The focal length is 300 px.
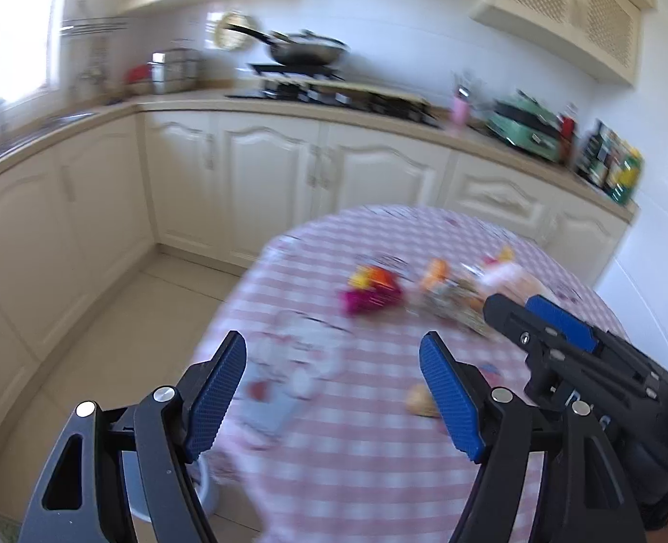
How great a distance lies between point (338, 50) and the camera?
3.004ft

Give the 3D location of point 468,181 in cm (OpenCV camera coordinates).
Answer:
(41.8, -27.5, 82.7)

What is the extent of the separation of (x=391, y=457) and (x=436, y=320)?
0.156 metres

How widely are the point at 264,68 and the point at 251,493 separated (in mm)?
1163

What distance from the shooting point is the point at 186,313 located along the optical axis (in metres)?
1.111

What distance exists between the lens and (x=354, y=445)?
18.4 centimetres

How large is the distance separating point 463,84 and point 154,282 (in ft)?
5.545

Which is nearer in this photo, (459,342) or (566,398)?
(566,398)

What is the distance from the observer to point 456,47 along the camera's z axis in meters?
0.970

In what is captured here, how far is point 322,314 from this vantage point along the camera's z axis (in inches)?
11.10

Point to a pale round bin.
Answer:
(202, 481)

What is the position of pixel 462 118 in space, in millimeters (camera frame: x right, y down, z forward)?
(539, -634, 1042)

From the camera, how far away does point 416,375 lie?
0.239m

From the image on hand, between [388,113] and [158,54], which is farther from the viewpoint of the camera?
[158,54]

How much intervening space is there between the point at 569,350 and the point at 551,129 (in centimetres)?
103.4

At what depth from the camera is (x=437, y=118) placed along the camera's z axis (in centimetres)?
106.3

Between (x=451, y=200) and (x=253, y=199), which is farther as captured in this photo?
(x=253, y=199)

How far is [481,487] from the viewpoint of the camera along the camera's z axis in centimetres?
4.4
